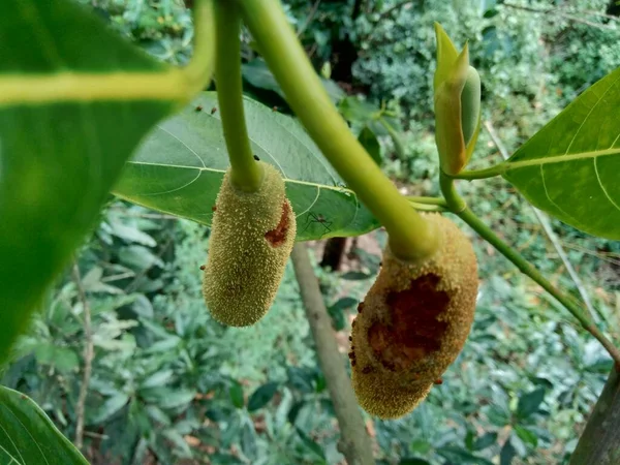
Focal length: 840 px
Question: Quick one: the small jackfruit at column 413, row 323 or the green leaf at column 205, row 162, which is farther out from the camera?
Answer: The green leaf

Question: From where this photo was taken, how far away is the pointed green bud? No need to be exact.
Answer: 32 centimetres

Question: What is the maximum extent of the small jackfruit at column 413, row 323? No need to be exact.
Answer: 7 centimetres

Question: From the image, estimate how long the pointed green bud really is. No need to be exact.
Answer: 6 centimetres

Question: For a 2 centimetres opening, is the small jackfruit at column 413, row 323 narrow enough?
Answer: No

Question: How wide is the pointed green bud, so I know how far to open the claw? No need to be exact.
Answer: 2 centimetres

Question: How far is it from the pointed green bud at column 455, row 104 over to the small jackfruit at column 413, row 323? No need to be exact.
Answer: 10 centimetres

